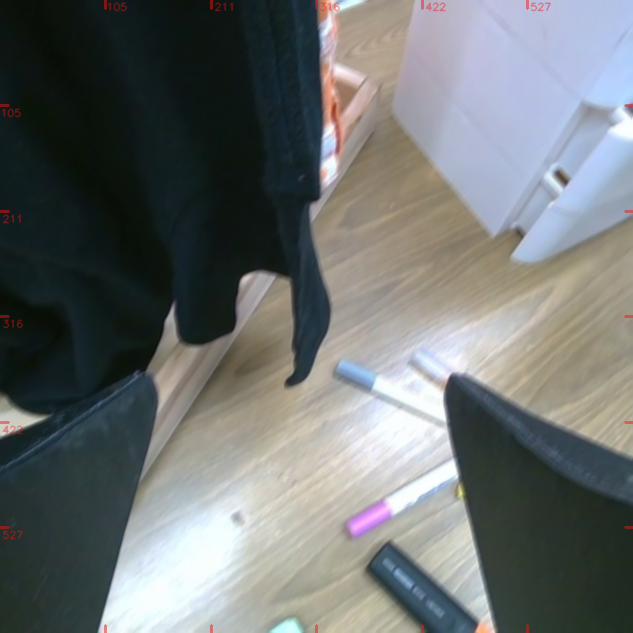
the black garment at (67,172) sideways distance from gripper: 0.090 m left
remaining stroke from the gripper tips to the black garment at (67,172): 0.088 m
